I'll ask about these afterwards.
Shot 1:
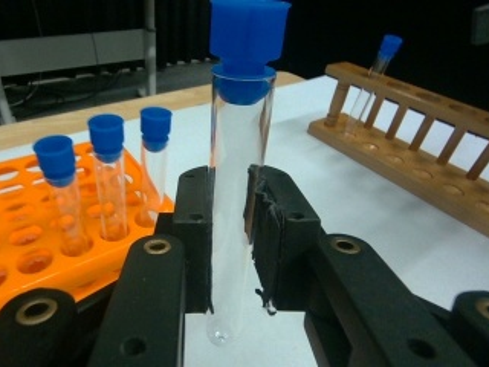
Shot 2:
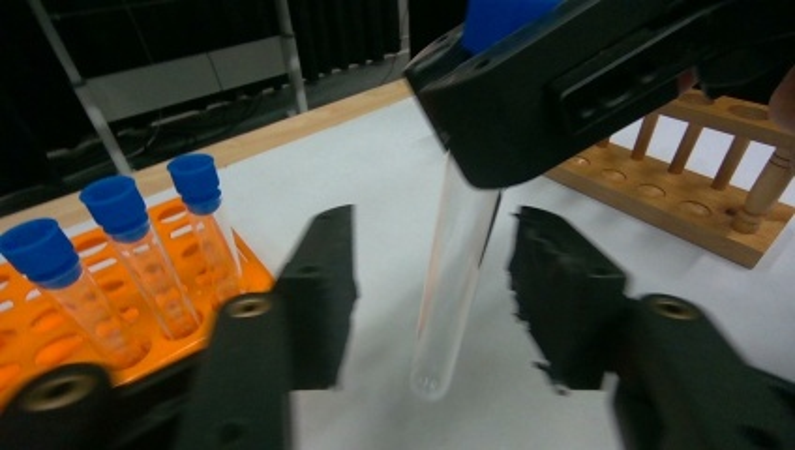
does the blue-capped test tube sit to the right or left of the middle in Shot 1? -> left
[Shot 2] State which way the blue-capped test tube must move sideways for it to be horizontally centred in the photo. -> right
